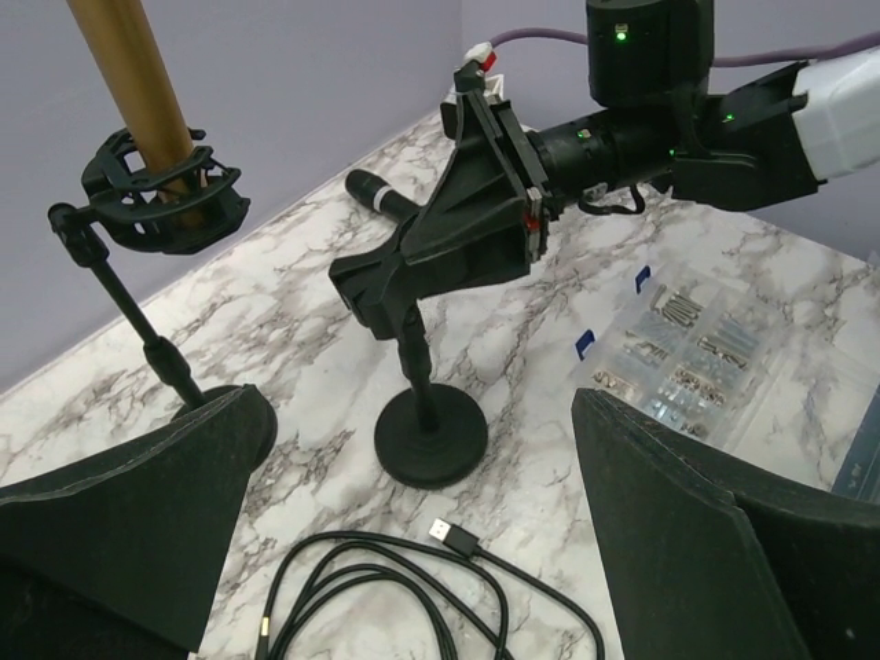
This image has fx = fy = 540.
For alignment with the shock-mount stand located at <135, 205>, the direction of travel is left.
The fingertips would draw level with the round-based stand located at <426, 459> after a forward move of fifteen centimetres.
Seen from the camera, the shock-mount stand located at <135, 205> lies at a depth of thirty-two centimetres.
